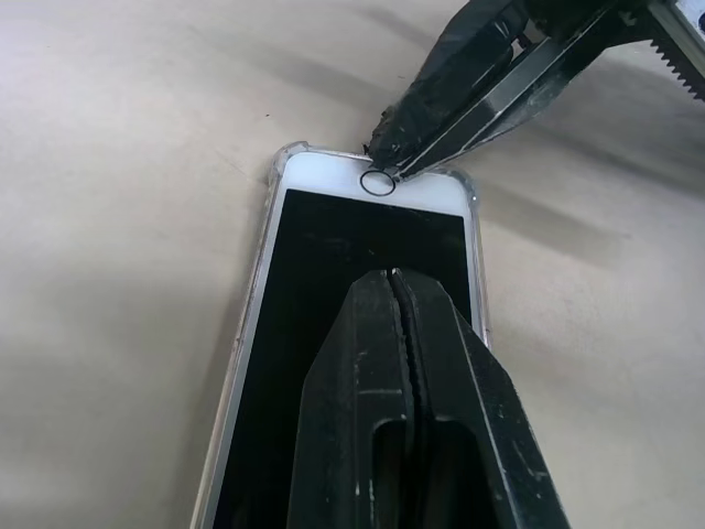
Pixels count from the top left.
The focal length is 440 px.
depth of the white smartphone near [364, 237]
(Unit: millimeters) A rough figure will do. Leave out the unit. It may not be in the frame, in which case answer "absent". 117
